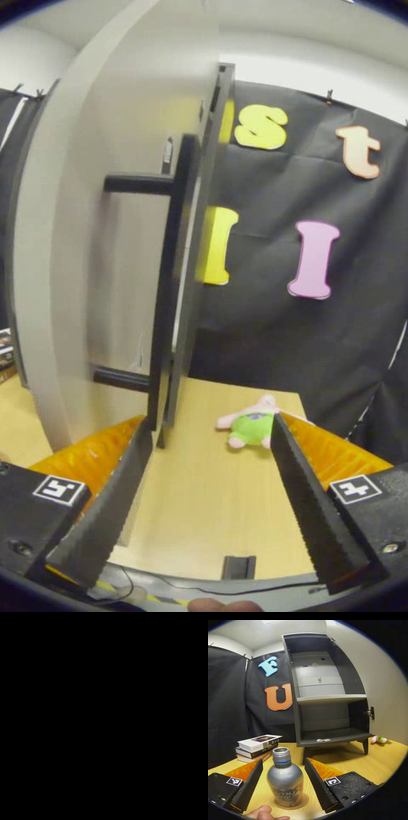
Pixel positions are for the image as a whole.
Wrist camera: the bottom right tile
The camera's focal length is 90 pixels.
Please tell me the depth of point 237,727 as seen from the camera. (Unit: mm) Reply in plain English.
Answer:
The photo places point 237,727 at a depth of 634 mm.
What's the depth to point 302,748 (mm)? Reply in plain English.
Answer:
Point 302,748 appears at a camera distance of 595 mm.
Depth reading at point 264,757 (mm)? Reply in plain English.
Answer:
Along the camera's viewing axis, point 264,757 is 379 mm out.
